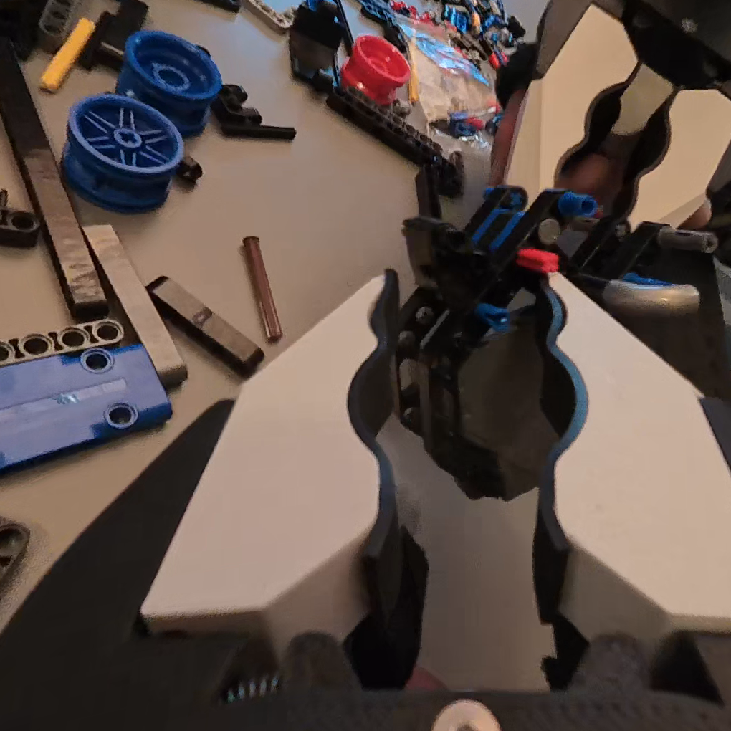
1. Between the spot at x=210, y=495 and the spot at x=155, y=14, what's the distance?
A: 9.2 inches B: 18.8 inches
A
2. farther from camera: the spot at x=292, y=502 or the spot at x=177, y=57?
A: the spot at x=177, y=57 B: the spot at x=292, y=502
A
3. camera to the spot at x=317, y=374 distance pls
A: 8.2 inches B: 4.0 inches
B
